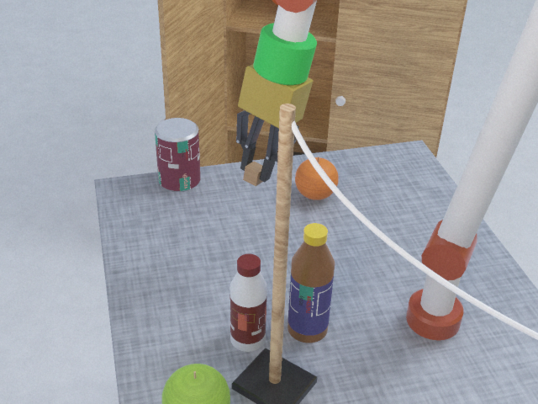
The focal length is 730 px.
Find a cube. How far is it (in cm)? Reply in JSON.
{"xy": [253, 173], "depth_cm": 102.4}
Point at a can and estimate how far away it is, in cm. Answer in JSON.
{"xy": [177, 154], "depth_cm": 121.9}
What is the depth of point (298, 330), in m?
0.99
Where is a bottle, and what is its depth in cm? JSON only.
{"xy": [311, 286], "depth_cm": 93.8}
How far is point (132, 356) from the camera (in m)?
0.98
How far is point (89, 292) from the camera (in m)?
2.08
